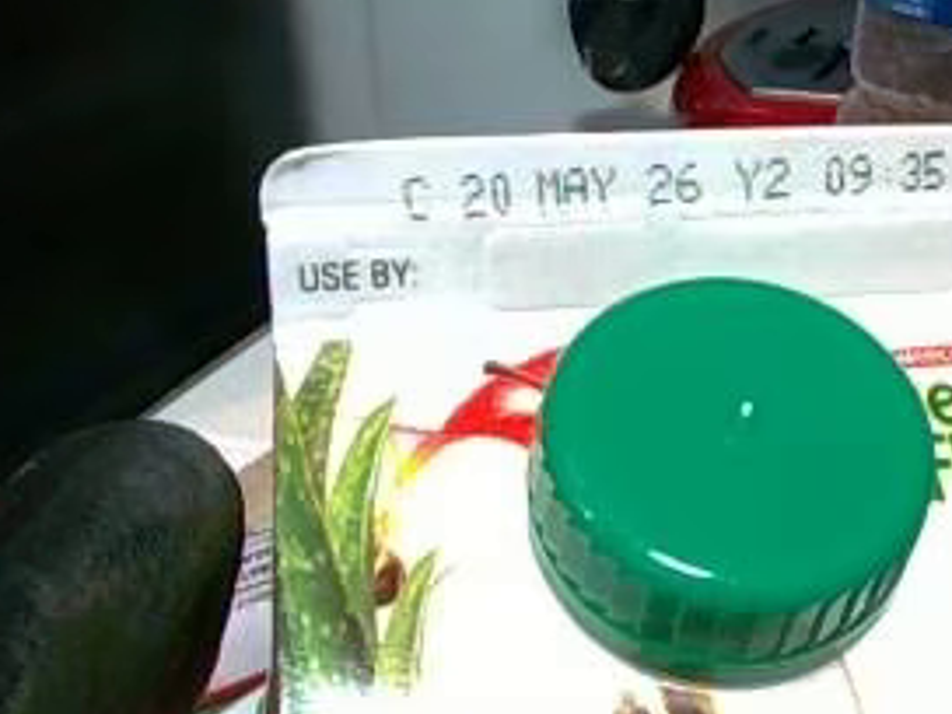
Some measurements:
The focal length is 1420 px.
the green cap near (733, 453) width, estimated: 2.6 cm
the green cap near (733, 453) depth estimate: 9.2 cm
